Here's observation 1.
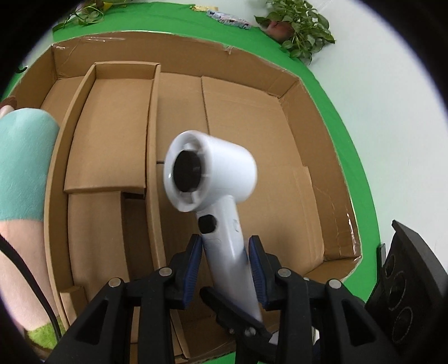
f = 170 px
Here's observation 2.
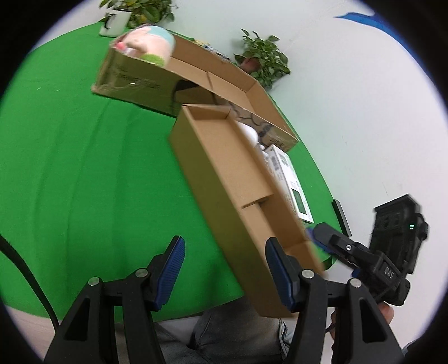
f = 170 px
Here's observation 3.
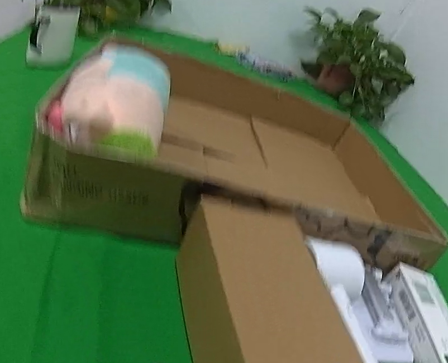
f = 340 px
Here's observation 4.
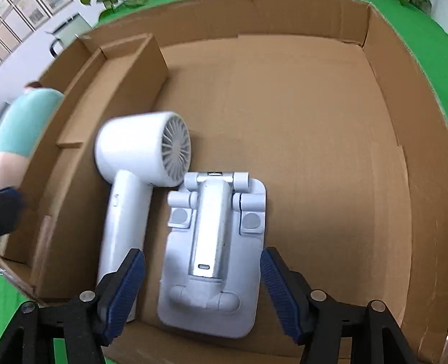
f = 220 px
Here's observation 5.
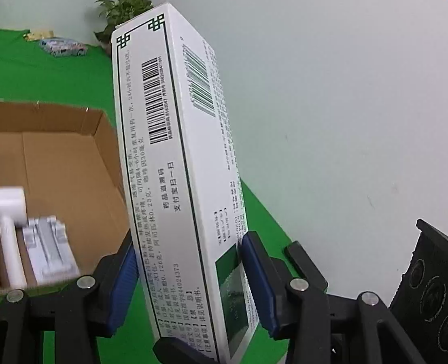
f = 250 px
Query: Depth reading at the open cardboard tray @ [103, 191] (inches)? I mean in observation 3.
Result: 8.6 in.
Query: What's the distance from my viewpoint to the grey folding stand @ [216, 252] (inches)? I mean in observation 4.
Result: 4.6 in.
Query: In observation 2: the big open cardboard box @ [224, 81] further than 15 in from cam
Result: Yes.
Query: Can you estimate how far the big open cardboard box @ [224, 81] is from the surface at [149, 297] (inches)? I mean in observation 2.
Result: 23.5 in.
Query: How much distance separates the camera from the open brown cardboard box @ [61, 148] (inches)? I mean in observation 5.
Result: 16.6 in.
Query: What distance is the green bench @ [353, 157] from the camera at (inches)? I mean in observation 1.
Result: 18.2 in.
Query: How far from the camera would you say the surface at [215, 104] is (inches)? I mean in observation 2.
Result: 9.1 in.
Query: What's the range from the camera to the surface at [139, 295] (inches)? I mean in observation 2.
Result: 2.2 in.
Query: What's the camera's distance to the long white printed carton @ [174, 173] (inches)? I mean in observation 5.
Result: 3.8 in.
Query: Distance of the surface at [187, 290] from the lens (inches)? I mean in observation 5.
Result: 3.7 in.
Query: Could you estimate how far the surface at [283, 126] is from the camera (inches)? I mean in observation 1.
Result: 11.2 in.
